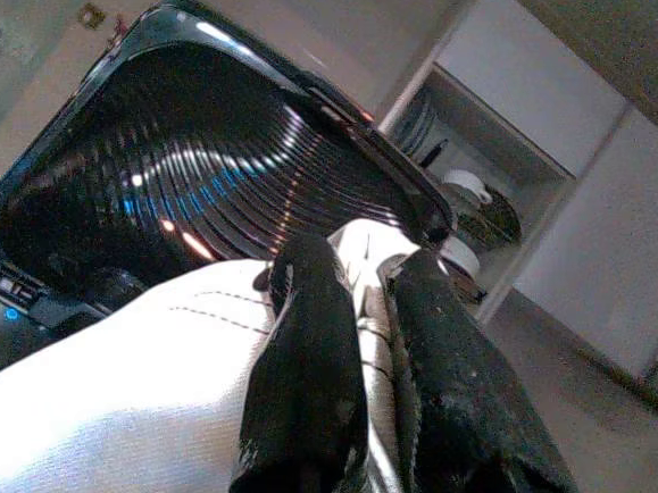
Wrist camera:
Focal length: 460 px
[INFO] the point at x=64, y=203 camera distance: 0.45 m
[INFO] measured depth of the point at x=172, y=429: 0.08 m
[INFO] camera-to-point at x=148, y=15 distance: 0.48 m
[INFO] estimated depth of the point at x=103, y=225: 0.46 m
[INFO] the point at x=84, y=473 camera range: 0.08 m
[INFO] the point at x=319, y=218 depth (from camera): 0.60 m
